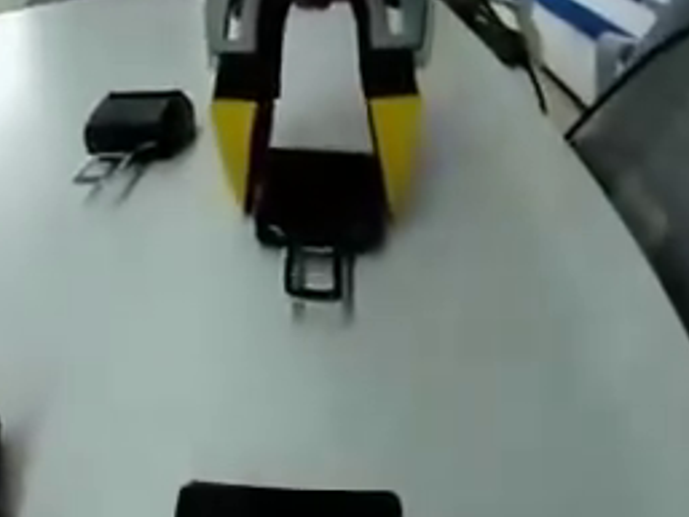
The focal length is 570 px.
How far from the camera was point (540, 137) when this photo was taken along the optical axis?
0.342 meters

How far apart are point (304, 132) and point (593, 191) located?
161 millimetres

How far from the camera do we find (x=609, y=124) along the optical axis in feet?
1.095

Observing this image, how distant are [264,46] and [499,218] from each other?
0.426 feet

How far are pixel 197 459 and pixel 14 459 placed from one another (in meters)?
0.056

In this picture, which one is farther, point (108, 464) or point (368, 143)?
point (368, 143)

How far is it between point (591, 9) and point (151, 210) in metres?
2.685

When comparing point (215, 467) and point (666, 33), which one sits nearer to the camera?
point (215, 467)

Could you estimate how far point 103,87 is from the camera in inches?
14.58

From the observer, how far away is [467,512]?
0.141 meters

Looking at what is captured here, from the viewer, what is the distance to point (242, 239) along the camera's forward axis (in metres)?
0.226

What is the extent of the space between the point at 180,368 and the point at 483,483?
0.099 metres

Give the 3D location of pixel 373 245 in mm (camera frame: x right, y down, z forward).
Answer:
(12, -6, 229)

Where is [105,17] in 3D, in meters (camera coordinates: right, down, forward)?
(-0.250, -0.289, 0.565)

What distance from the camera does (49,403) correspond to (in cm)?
15.5

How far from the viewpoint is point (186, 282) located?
0.203 metres

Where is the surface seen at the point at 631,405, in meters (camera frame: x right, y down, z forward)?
(0.103, 0.045, 0.178)

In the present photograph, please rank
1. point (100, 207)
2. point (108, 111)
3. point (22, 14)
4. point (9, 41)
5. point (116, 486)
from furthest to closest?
point (22, 14)
point (9, 41)
point (108, 111)
point (100, 207)
point (116, 486)

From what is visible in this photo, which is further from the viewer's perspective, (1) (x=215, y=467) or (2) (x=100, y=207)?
(2) (x=100, y=207)

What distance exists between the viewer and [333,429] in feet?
0.521

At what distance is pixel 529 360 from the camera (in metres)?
0.189

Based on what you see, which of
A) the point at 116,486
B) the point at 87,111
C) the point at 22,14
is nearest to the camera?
the point at 116,486

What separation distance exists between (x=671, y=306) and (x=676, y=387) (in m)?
0.050
